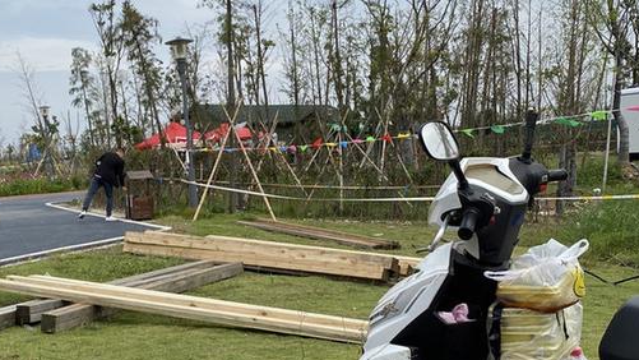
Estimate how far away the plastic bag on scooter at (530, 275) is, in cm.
242.0
